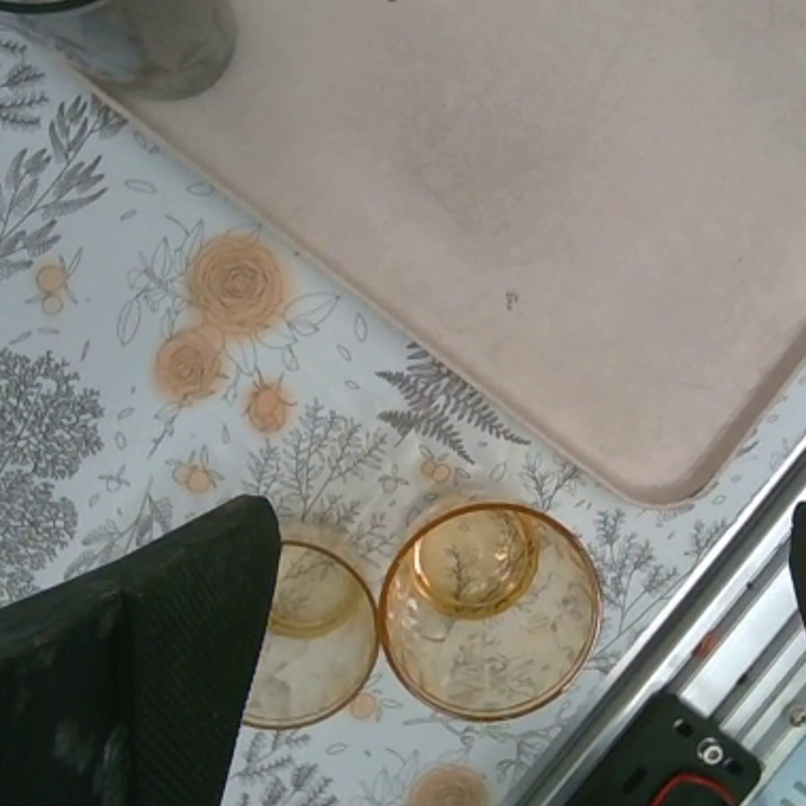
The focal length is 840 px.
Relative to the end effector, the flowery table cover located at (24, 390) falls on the left.
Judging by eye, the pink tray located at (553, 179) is 38.2 cm from the camera.
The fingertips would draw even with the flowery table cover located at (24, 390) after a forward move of 15.5 cm.
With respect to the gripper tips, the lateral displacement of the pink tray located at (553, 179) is 1.0 cm to the right.
